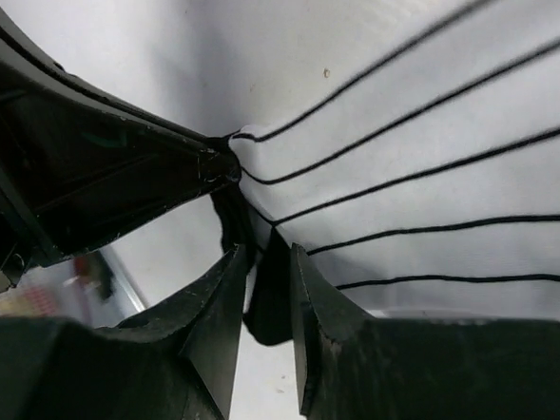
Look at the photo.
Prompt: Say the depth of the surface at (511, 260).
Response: 10.4 cm.

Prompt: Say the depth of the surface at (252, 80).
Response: 15.8 cm.

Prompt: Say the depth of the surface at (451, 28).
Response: 9.8 cm.

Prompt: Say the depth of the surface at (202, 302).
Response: 8.9 cm.

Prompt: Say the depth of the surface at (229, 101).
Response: 17.4 cm.

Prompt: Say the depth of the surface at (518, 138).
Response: 9.4 cm.

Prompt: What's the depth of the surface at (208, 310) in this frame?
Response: 8.6 cm.

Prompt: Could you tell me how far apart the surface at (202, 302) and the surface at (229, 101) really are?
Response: 11.2 cm.

